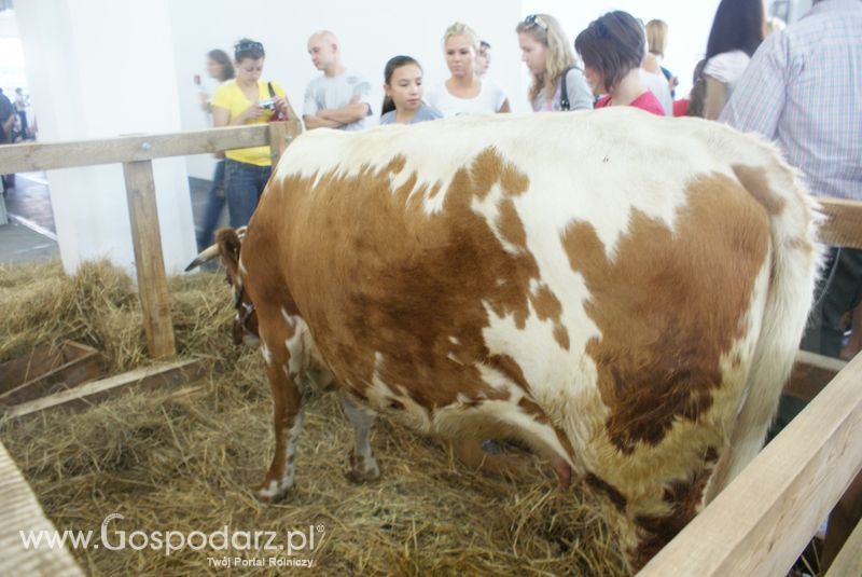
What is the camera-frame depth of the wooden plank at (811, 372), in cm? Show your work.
Edge pixels: (798, 352), (846, 364)
Physical size across the line of sight: about 15.4 cm
Size in the image = sqrt((846 - 798)^2 + (364 - 352)^2) = 49 px
Focal length: about 650 px
Depth = focal length * physical size / size in the image = 650 * 15.4 / 49 = 204.3 cm
